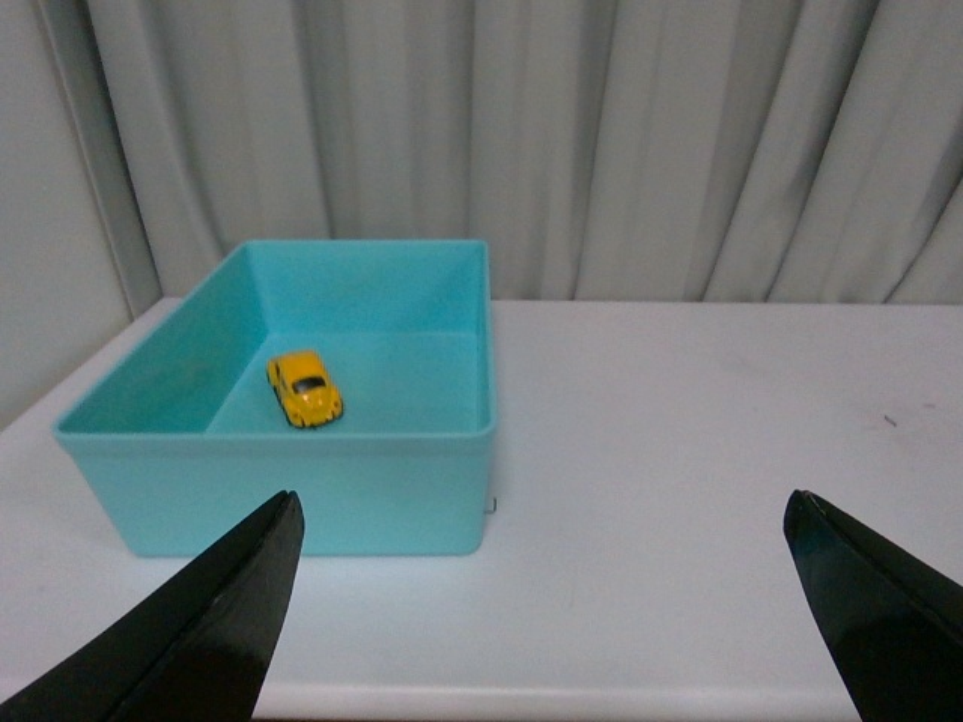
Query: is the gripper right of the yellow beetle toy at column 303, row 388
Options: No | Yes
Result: Yes
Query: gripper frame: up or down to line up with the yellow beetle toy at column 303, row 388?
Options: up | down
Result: down
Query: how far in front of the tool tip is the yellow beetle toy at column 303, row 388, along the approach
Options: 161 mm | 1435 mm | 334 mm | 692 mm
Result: 334 mm
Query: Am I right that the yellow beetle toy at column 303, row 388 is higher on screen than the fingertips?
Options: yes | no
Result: yes
